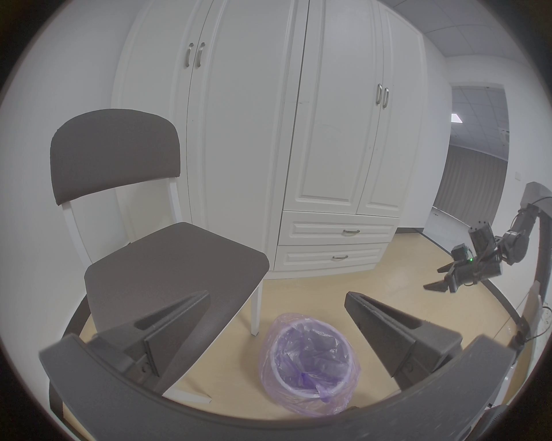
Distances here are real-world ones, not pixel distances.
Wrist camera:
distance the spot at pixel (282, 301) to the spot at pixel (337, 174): 0.68 m.
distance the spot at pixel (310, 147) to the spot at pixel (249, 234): 0.46 m.
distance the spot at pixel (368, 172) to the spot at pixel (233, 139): 0.62 m.
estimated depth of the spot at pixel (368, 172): 0.63 m.
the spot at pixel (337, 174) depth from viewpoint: 0.61 m.
